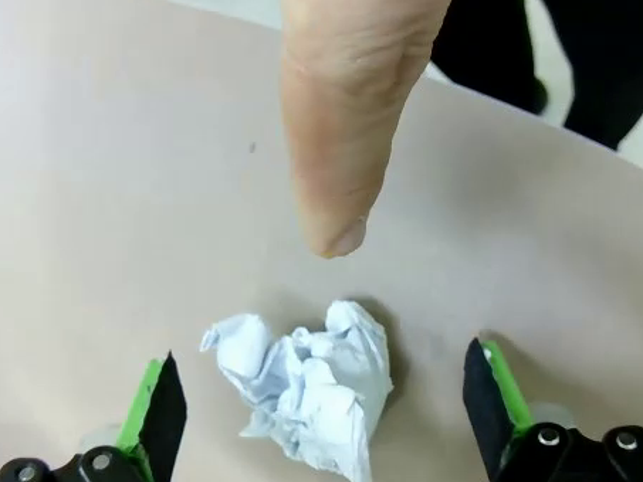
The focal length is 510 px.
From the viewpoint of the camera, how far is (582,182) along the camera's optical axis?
14.2cm

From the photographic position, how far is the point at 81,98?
9.07 inches

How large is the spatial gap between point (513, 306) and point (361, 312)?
0.046 m

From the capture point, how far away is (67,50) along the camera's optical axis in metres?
0.240

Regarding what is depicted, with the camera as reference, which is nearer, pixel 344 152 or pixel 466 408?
pixel 344 152

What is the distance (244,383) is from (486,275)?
78 millimetres

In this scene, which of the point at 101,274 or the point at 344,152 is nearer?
the point at 344,152

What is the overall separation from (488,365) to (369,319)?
41 mm

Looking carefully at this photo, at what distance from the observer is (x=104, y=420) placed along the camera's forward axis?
210 mm

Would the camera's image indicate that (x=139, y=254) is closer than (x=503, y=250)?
No

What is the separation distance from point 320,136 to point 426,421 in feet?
0.349

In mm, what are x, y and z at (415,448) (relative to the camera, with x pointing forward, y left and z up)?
(156, -30, -67)

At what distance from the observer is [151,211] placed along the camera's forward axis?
20.5cm

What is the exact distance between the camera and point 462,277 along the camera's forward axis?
0.155 m

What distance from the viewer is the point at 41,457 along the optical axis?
0.750 ft

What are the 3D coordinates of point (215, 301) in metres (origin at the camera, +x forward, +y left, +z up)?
(0.190, 0.039, -0.022)

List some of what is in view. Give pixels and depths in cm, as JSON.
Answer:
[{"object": "ball", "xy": [305, 383], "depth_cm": 13.4}]

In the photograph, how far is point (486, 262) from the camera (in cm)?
15.3
